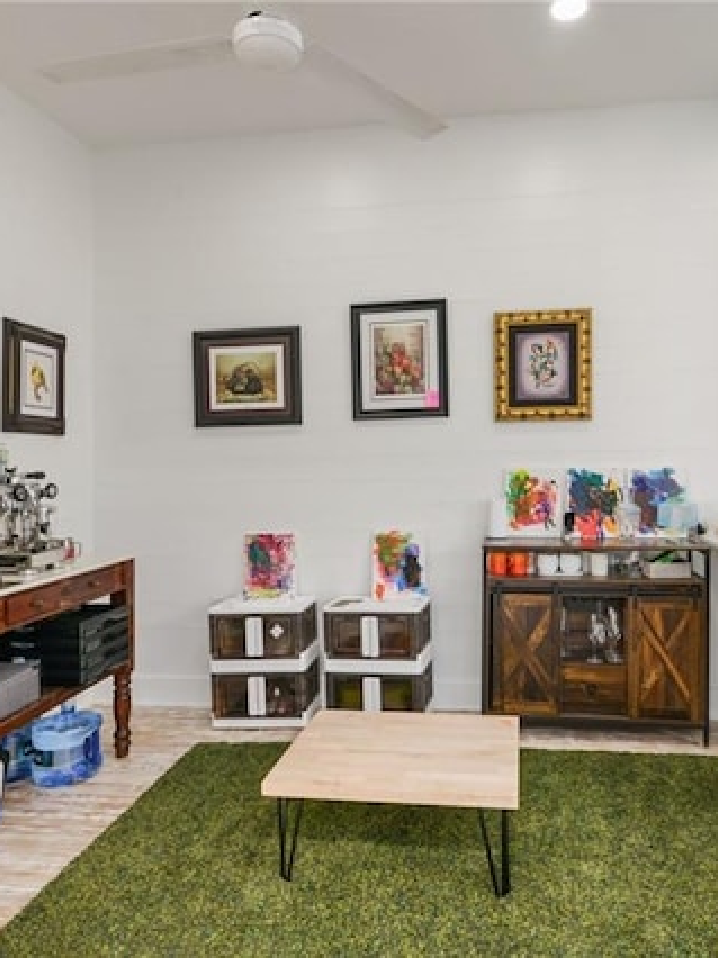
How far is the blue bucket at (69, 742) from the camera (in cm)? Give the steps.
Opposite edges: (66, 706), (66, 786)
True size ~ 32.5 cm
Size in the image = 786 - 706 = 80 px
Focal length ~ 680 px
Depth = focal length * true size / size in the image = 680 * 32.5 / 80 = 276.2 cm
